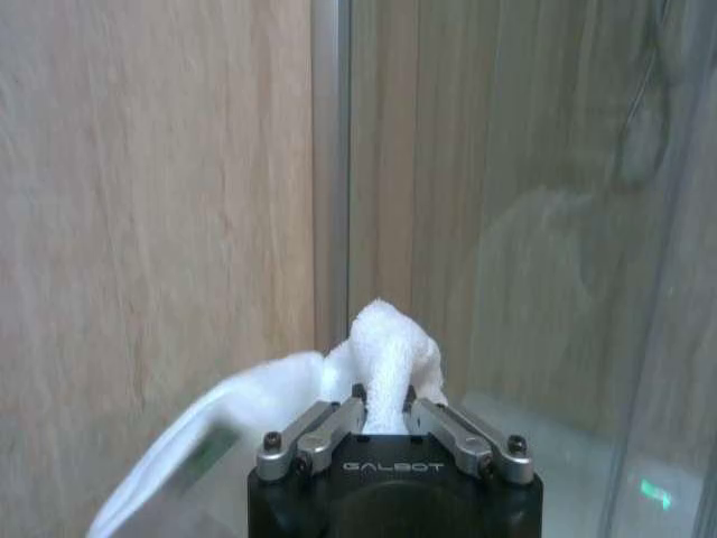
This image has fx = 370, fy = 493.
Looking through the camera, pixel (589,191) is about 355mm away.
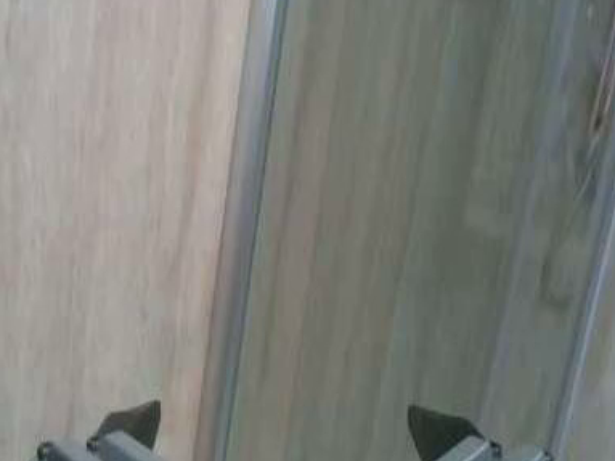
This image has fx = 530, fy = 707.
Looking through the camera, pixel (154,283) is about 683mm away.
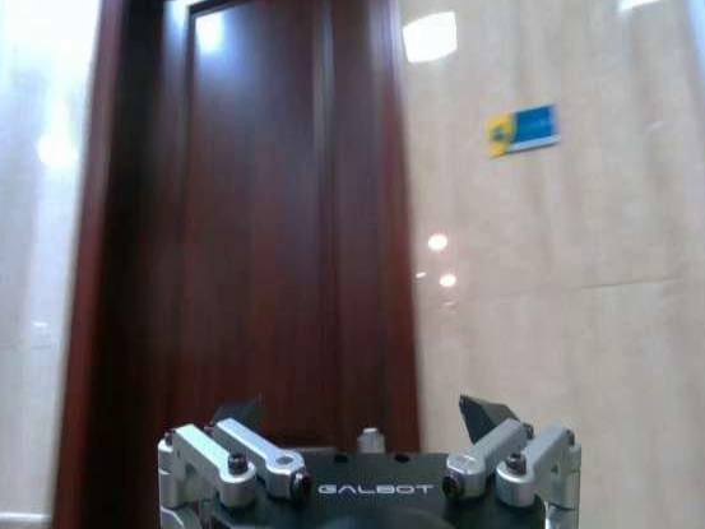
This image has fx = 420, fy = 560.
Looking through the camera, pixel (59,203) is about 1025mm away.
